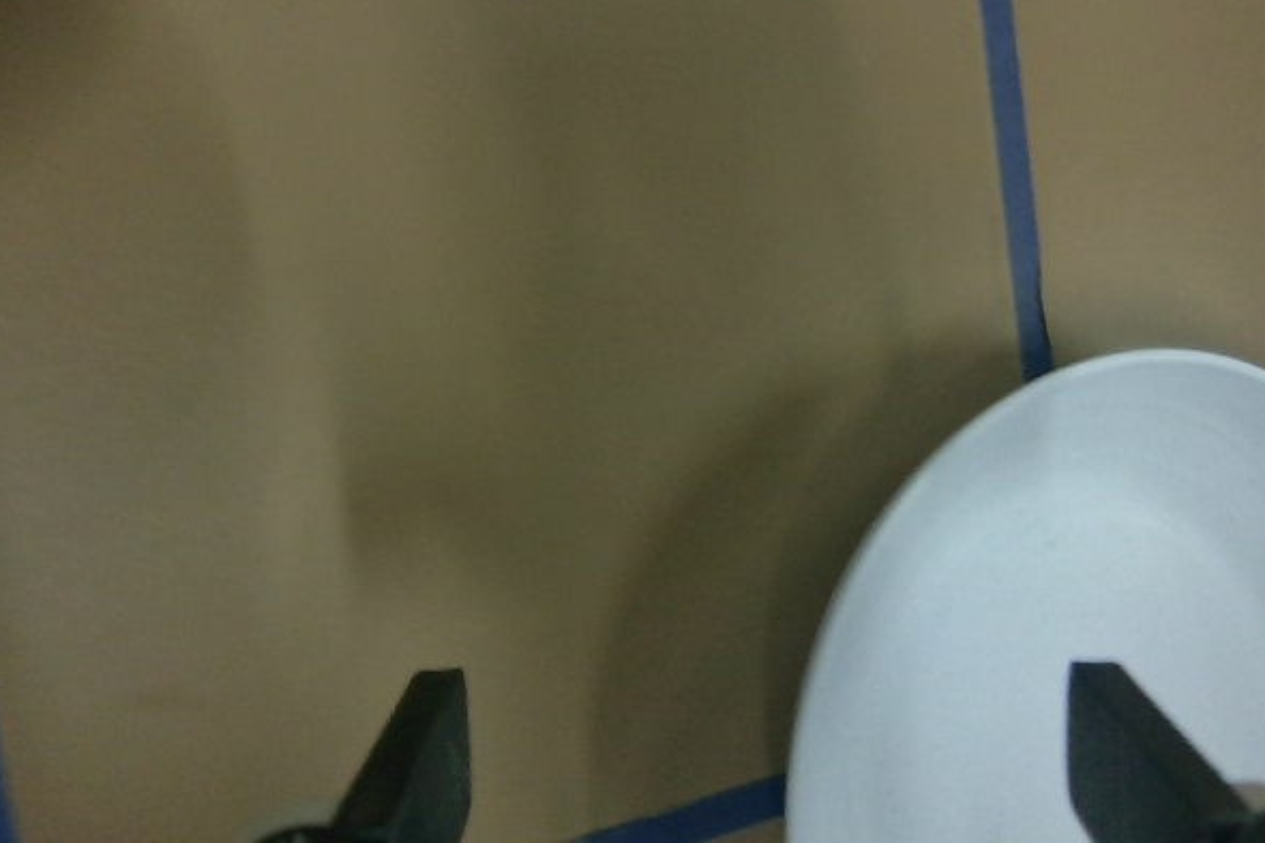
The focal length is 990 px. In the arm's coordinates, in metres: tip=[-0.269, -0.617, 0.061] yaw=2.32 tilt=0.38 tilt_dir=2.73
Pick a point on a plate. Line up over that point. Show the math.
Plate: pixel (1152, 511)
Where the gripper would land: (636, 597)
Gap right in the picture ≈ 0.146 m
Gap up in the picture ≈ 0.010 m
Picture right, in the arm's axes = (cos(yaw), sin(yaw)) = (cos(2.32), sin(2.32)) = (-0.681, 0.732)
Picture up, in the arm's axes = (-sin(yaw), cos(yaw)) = (-0.732, -0.681)
Move = gap right * picture right + gap up * picture up = 0.146 * (-0.681, 0.732) + 0.010 * (-0.732, -0.681) = (-0.107, 0.100) m
Target = tip + move = (-0.269, -0.617) + (-0.107, 0.100) = (-0.376, -0.517) m
Length of the move = sqrt((-0.107)^2 + 0.100^2) = 0.146 m
Already lined up (within 0.02 m)? 0.146 >= 0.02, so no
